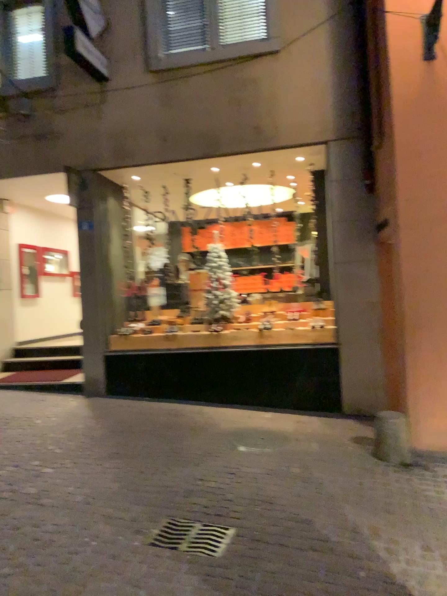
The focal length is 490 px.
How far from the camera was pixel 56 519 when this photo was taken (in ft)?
10.7

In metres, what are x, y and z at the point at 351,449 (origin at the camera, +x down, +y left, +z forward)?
(1.51, -1.24, 4.75)

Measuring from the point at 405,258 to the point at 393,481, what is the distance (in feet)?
6.89

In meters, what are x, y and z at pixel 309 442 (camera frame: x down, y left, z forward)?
(1.50, -0.86, 4.91)

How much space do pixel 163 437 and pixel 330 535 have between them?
2194mm

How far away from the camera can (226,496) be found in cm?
368

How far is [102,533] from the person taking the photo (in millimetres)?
3107

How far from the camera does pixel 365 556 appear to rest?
2.93 metres

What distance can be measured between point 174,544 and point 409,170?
12.8 ft

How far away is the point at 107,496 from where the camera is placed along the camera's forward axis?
3627 mm

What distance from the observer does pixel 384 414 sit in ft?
15.5

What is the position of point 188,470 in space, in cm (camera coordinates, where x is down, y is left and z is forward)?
(150, 28, 414)

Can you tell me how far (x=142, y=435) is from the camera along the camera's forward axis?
4.98 metres

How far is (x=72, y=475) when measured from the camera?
398 cm

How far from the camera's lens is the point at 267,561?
2.82 meters
